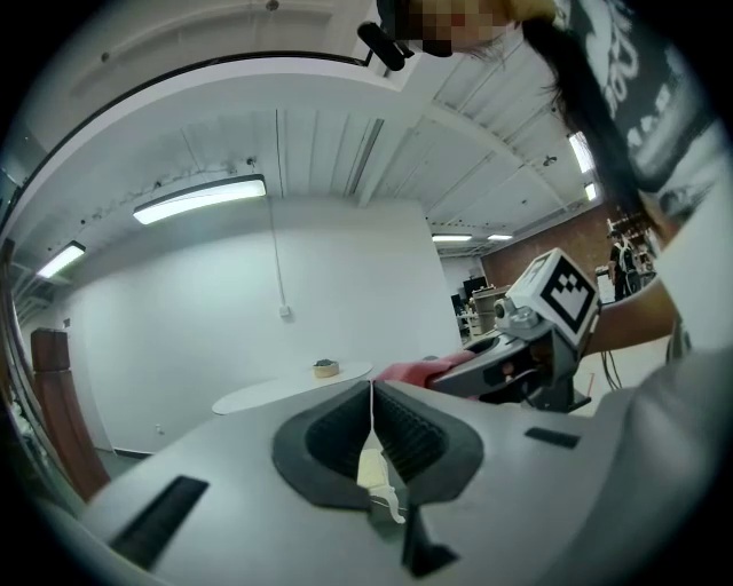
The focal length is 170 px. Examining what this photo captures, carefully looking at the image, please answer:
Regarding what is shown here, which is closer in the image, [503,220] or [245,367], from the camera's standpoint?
[245,367]

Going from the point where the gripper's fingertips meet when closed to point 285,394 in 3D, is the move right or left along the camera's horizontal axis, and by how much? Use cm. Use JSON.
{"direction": "left", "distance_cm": 54.2}

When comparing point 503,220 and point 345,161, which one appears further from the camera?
point 503,220

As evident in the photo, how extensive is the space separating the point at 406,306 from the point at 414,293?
0.625 ft

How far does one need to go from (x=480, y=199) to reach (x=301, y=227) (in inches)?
115.92

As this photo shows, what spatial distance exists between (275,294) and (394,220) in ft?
5.415

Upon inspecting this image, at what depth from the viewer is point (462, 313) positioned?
4.263 meters

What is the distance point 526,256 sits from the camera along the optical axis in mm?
3777

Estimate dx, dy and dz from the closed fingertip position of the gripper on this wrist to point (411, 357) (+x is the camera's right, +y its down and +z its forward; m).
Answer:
(0.477, 0.666, 1.690)

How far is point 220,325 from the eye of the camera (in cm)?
126.6

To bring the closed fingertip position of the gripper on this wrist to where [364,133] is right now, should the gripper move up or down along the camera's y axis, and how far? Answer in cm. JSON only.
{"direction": "up", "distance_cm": 144.6}

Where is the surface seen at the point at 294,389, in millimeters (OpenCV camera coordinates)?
(-490, 657, 1020)

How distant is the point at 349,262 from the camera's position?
1787 mm

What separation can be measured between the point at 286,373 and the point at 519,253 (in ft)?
19.667

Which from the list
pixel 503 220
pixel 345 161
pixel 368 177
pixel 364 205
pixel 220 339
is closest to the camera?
pixel 220 339

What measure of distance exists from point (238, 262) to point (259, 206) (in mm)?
678

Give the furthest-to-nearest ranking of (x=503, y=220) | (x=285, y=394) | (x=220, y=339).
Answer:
(x=503, y=220) > (x=220, y=339) > (x=285, y=394)

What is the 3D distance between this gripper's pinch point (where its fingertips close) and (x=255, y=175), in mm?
1509

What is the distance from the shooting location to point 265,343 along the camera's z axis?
1380 mm

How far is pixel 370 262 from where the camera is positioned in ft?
6.104

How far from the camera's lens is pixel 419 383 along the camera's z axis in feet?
0.509

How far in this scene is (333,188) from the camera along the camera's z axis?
180.9 centimetres

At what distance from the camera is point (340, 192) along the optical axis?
1915 mm

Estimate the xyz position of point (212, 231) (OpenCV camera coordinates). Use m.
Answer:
(-1.610, -0.634, 1.370)

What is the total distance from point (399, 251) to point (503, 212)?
3094 millimetres

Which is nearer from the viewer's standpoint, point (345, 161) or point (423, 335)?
point (345, 161)

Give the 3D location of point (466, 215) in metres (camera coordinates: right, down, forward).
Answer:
(2.032, -1.585, 3.080)
